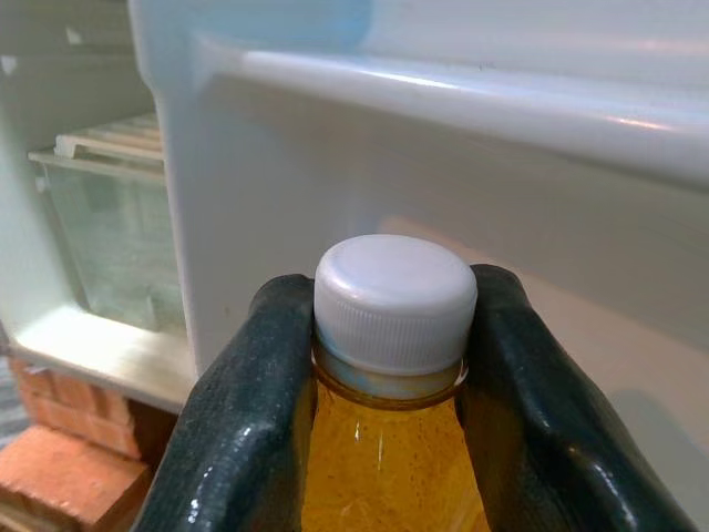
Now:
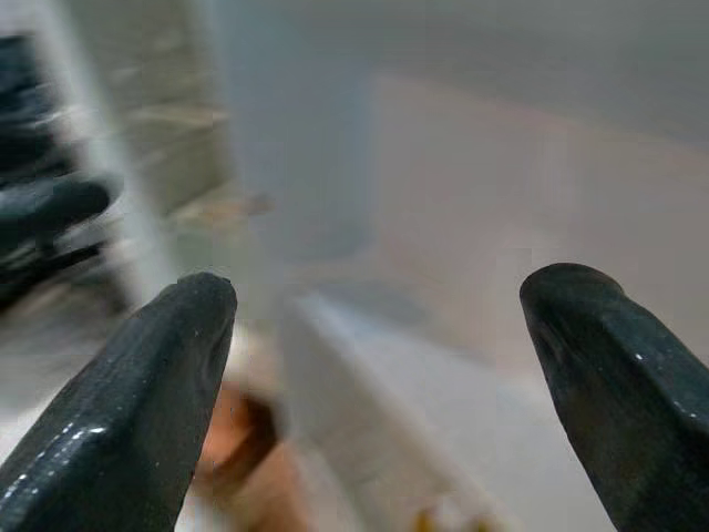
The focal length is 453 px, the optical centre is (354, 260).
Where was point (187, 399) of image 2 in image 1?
on the gripper
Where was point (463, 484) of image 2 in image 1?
out of view
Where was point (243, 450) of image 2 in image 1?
[133, 490]
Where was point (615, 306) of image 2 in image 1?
on the gripper
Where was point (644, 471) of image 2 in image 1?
on the gripper
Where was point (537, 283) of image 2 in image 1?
on the gripper
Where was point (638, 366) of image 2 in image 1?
on the gripper
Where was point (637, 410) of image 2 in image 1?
on the gripper
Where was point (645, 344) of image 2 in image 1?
on the gripper
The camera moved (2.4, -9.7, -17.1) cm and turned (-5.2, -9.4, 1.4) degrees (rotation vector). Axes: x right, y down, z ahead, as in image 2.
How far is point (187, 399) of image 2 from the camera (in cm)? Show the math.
Match in image 1: it moves with the camera, so can't triangulate
Depth by eye ≈ 7.2 cm
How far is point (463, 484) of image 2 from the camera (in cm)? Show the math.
Match in image 1: out of view, so can't triangulate
Depth by eye ≈ 19.7 cm
